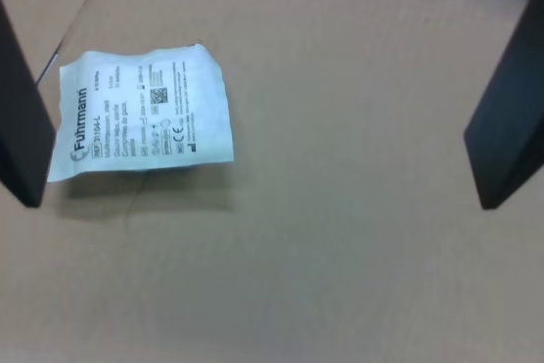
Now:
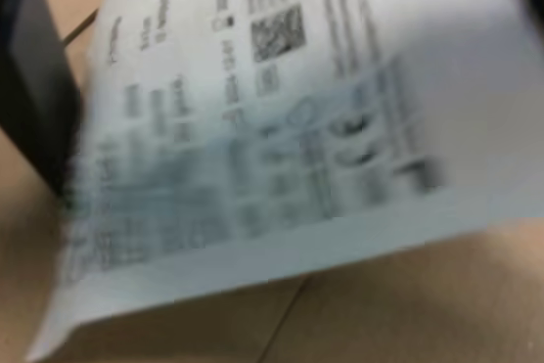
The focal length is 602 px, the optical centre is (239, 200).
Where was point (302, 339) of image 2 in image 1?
[152, 182]
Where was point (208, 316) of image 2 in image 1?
[119, 179]
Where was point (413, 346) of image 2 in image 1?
[189, 179]
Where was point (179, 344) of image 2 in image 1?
[111, 189]
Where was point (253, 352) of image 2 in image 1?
[136, 188]
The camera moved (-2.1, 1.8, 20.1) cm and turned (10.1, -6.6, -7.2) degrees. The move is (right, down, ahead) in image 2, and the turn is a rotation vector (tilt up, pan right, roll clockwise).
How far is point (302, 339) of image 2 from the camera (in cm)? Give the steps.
Same point in image 1: (152, 182)
Lens distortion: small
With the camera's turn undone = (152, 182) rotated by (-10.1, 6.6, 7.2) degrees = (218, 282)
Parallax in x = 218 − 302 = -84 px
Pixels from centre = 218 − 239 = -21 px
Depth = (focal length × move right − pixels from centre × move ahead) ÷ parallax = (602 × (-2.1) − (-21) × 20.1) ÷ (-84) = (-1264.2 − (-422.1)) ÷ (-84) = -842.1 ÷ (-84) = 10.0 cm
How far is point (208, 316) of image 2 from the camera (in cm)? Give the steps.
Same point in image 1: (119, 179)
Lens distortion: small
With the camera's turn undone = (119, 179) rotated by (-10.1, 6.6, 7.2) degrees = (186, 275)
Parallax in y = 275 − 316 = -41 px
Pixels from centre = 275 − 200 = 75 px
Depth = (focal length × move down − pixels from centre × move ahead) ÷ parallax = (602 × 1.8 − 75 × 20.1) ÷ (-41) = (1083.6 − 1507.5) ÷ (-41) = -423.9 ÷ (-41) = 10.3 cm
